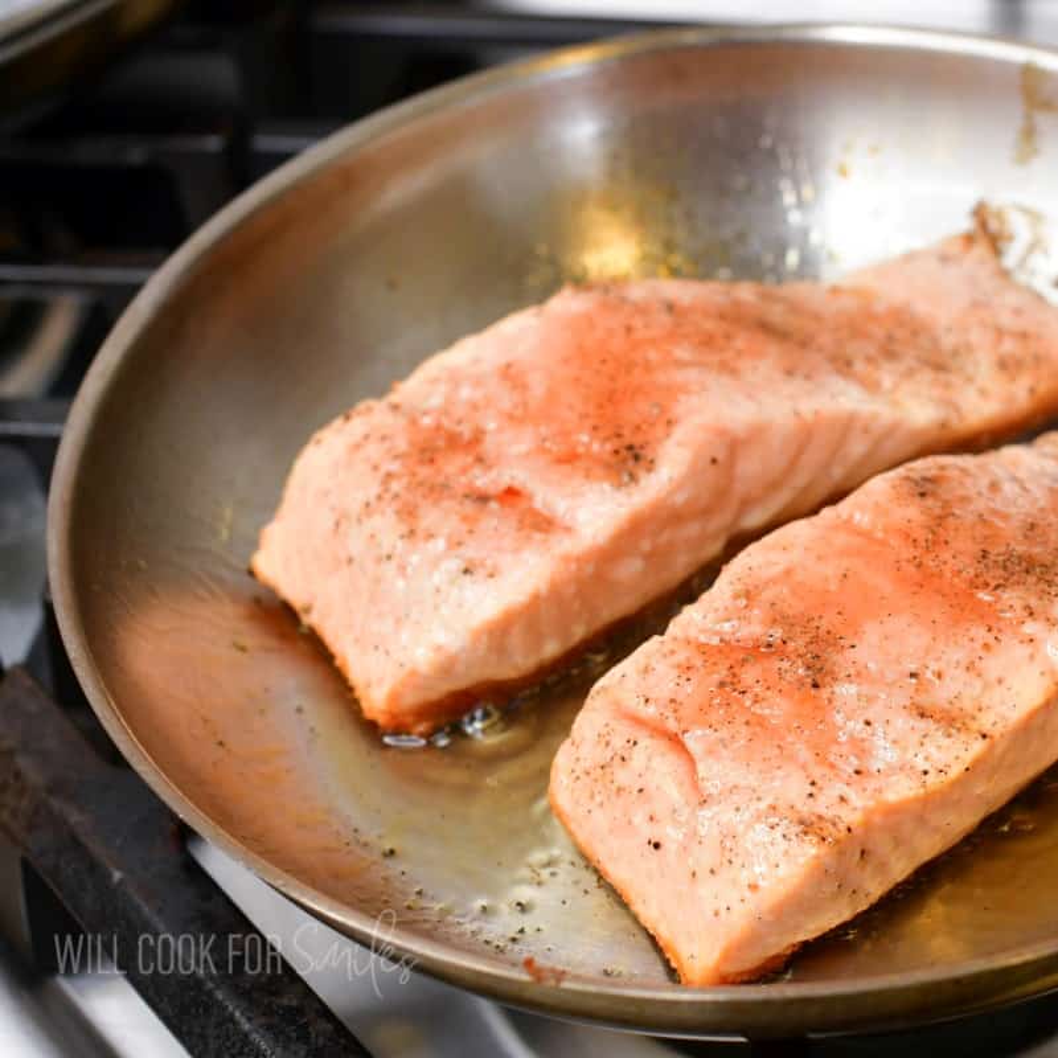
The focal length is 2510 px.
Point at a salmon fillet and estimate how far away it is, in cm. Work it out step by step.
Pixel: (640, 455)
Edges: (278, 589), (1046, 303)
Apparent size = √((1046 − 278)² + (589 − 303)²) = 820 px
Actual size ≈ 16.2 cm
Depth = focal length × actual size / apparent size = 2510 × 16.2 / 820 = 49.6 cm
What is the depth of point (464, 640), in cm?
47.2
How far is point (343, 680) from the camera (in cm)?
48.7
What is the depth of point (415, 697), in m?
0.475
